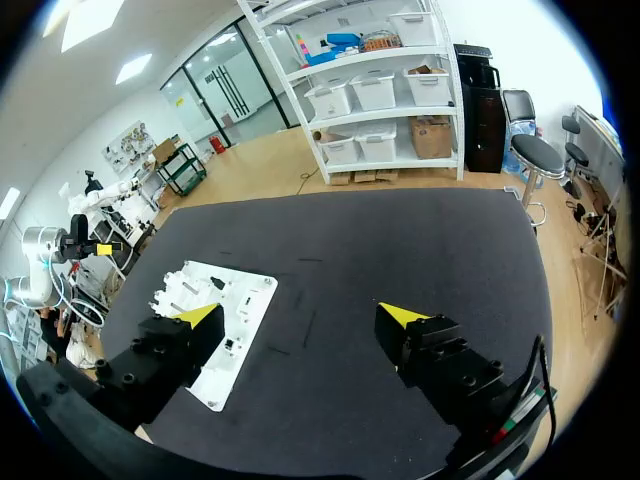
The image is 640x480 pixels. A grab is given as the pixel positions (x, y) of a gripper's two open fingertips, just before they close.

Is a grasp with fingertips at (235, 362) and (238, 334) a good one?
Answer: Yes

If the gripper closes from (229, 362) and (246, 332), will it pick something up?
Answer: Yes

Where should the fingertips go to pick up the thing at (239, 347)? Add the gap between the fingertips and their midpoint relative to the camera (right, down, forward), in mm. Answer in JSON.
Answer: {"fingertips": [[229, 361], [246, 333]], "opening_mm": 55, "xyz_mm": [-110, 178, 284]}

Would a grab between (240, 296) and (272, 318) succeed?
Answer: Yes

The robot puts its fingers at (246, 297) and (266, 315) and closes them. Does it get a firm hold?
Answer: Yes

